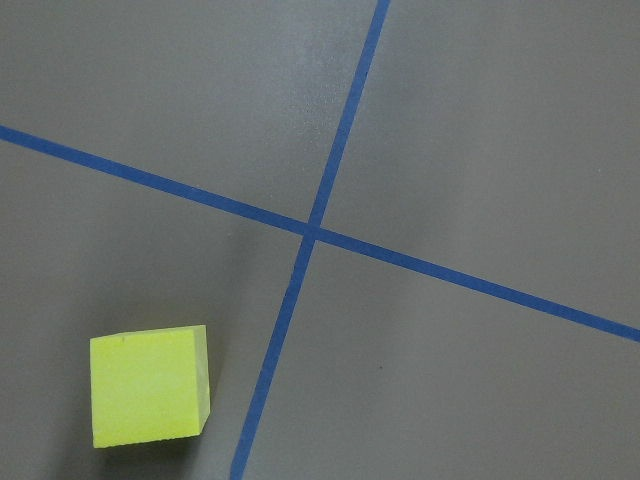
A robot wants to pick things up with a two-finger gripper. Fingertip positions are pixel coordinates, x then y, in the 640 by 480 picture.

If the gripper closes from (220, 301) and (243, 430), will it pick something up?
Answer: No

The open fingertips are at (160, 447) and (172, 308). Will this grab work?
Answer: Yes

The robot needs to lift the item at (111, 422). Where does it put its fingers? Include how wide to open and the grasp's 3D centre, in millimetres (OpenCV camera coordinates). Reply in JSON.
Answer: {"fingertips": [[89, 386], [220, 370]], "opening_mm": 83, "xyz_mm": [-107, 91, 299]}

